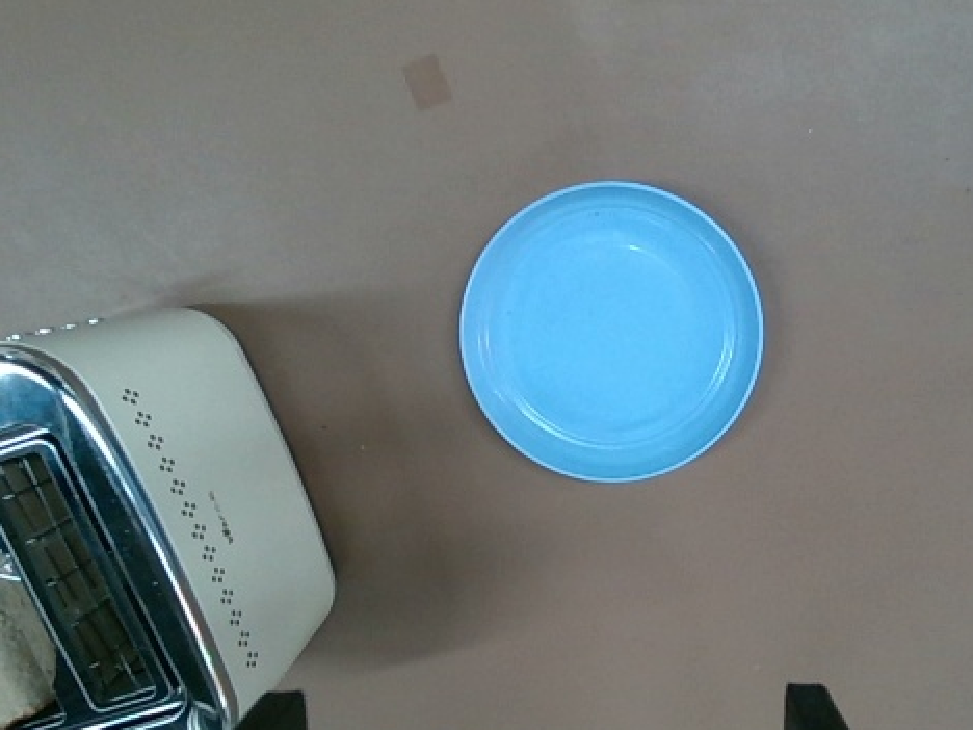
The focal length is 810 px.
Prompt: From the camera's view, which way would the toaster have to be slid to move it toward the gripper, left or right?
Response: right

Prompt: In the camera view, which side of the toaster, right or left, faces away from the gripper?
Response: left

